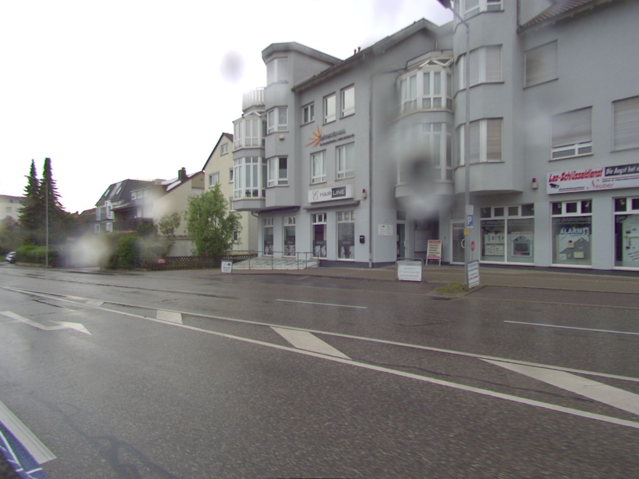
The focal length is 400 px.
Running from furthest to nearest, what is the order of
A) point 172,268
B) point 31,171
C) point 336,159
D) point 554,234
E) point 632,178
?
point 31,171, point 172,268, point 336,159, point 554,234, point 632,178

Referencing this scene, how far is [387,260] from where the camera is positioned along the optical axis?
1867cm

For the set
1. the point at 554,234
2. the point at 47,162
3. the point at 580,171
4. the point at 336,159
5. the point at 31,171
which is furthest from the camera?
the point at 47,162

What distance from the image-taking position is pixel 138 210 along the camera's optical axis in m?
48.8

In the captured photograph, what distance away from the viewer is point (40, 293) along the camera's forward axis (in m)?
14.8

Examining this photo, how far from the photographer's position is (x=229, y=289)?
48.3 feet

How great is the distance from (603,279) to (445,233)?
6.94 m

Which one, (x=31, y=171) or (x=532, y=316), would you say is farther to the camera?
(x=31, y=171)

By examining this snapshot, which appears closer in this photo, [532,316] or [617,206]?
[617,206]

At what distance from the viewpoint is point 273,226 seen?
81.8ft

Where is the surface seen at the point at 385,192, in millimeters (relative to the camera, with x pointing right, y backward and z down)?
(3062, -18589, -2135)

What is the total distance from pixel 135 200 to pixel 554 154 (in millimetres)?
50486

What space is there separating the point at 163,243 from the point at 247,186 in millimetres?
17488

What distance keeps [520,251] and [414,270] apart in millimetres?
5664

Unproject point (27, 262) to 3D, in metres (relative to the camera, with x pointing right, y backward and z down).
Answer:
(-32.68, -44.47, 2.50)

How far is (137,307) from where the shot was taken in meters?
10.5

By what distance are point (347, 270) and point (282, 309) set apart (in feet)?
21.3

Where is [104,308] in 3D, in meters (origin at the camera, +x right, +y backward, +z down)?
(-5.50, -10.17, 1.72)

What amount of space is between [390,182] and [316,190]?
4304mm

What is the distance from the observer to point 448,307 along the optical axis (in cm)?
933

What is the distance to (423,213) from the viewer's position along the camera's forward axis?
67.8ft

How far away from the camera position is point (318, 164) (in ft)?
72.3

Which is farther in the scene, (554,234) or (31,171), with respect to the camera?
(31,171)
